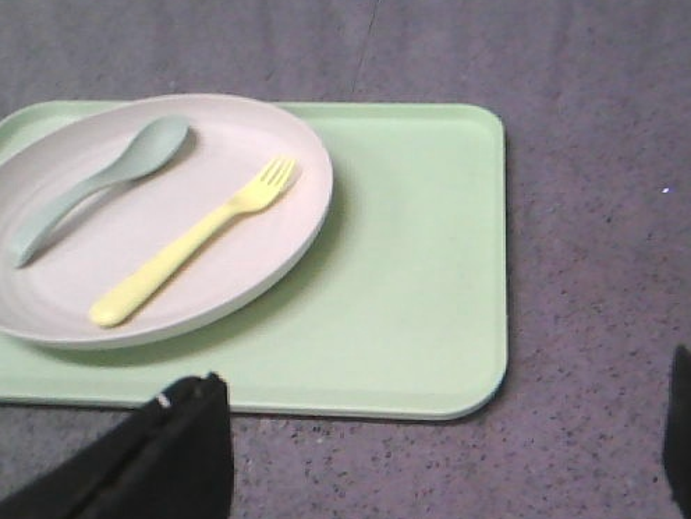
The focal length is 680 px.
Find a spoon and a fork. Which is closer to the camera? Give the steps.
Spoon: at (158, 143), depth ≈ 50.2 cm
Fork: at (126, 297), depth ≈ 38.9 cm
Comparison: 38.9 < 50.2
Answer: fork
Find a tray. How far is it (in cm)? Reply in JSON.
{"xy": [383, 325], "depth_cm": 37.2}
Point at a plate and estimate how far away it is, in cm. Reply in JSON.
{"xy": [39, 300], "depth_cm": 39.2}
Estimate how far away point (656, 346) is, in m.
0.356
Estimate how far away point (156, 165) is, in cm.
48.2
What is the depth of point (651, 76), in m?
0.545
